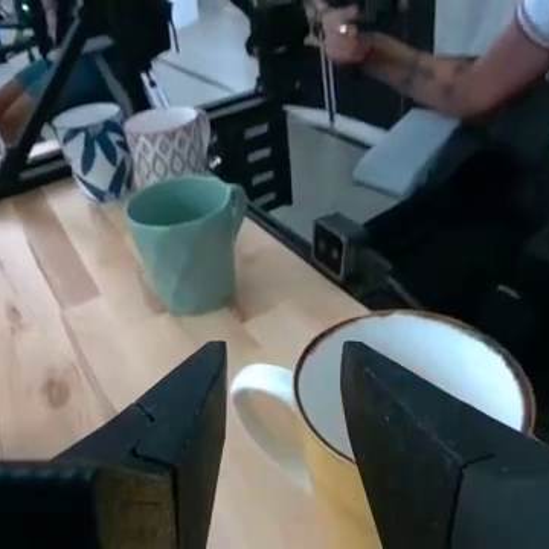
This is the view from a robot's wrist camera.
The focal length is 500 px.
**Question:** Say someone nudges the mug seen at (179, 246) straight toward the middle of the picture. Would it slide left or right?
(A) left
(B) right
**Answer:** B

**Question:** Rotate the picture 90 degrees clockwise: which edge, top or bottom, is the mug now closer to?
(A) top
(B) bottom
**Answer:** A

